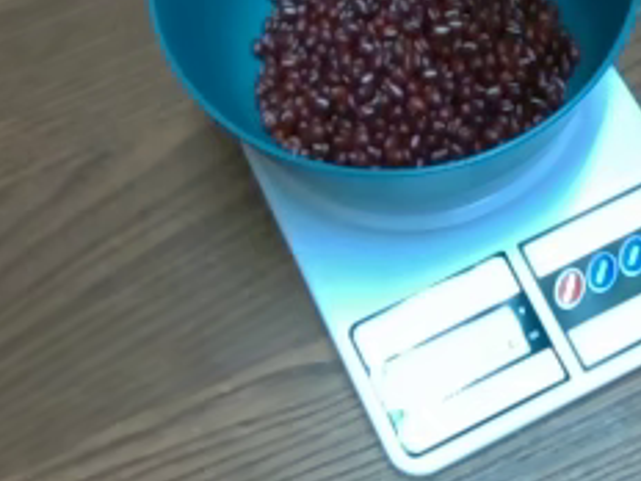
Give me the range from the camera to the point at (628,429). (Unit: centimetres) The point at (628,429) sits about 33.2 centimetres away.
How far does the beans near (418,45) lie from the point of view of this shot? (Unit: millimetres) Estimated at 340 millimetres.
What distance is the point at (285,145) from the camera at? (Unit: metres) Around 0.342 metres.
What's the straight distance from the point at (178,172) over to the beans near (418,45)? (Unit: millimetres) About 126 millimetres, straight-line.
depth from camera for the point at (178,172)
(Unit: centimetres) 40.7 centimetres or so.
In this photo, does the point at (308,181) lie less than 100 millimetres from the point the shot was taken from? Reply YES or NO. NO
